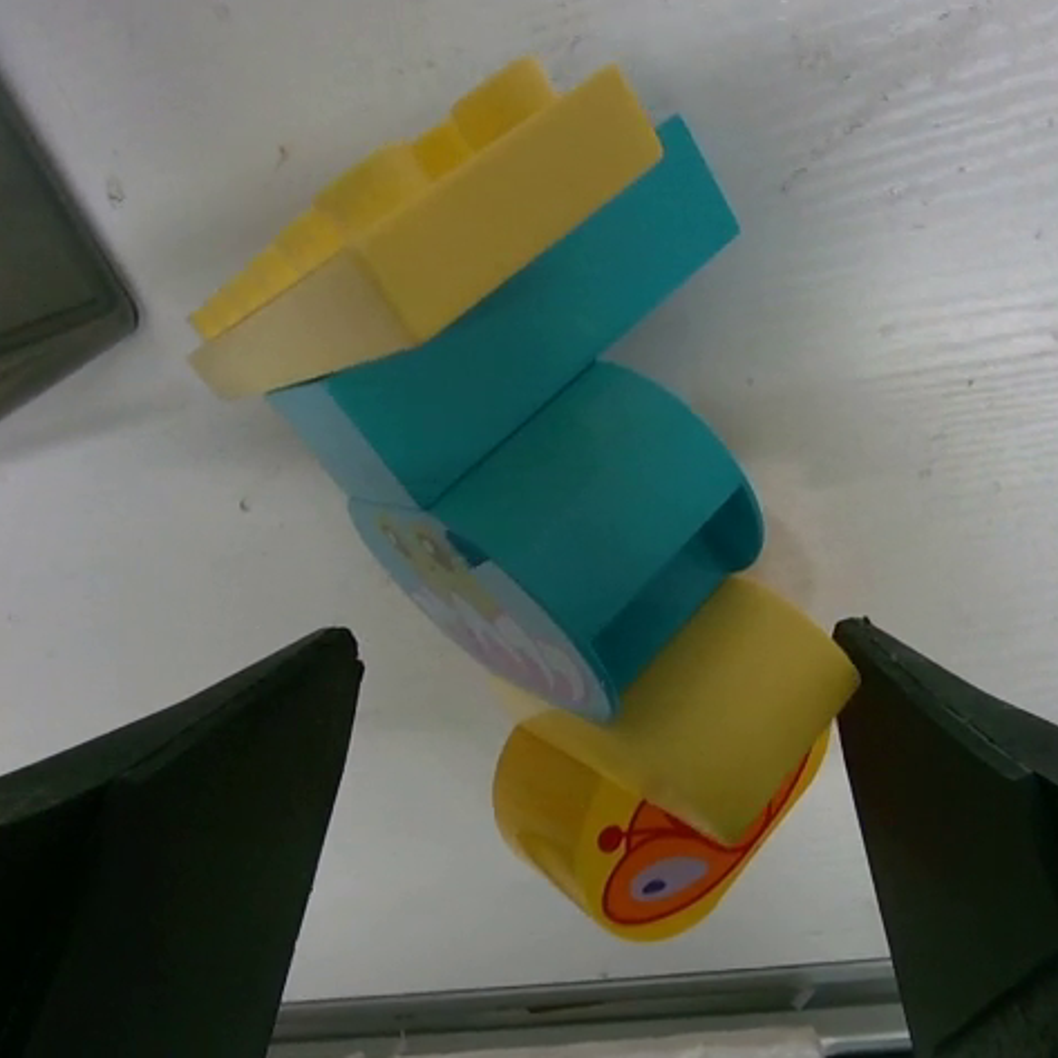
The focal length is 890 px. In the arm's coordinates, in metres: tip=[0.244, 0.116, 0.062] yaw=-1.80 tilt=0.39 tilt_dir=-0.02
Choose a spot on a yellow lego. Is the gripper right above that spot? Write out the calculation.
Yellow lego: at (737, 698)
Where the gripper would land: (593, 641)
Error right in the image: about 0.022 m
Error up in the image: about 0.009 m (as if seen from straight overhead; perspective puts the point's pixel below the landing spot)
Image right, in the arm's axes = (cos(yaw), sin(yaw)) = (cos(-1.80), sin(-1.80)) = (-0.227, -0.974)
Image up, in the arm's axes = (-sin(yaw), cos(yaw)) = (0.974, -0.227)
Move = error right * image right + error up * image up = 0.022 * (-0.227, -0.974) + 0.009 * (0.974, -0.227) = (0.004, -0.023) m
Goal = tip + move = (0.244, 0.116) + (0.004, -0.023) = (0.248, 0.093) m
Length of the move = sqrt(0.004^2 + (-0.023)^2) = 0.023 m
Lined up (within 0.02 m)? 0.023 >= 0.02, so no
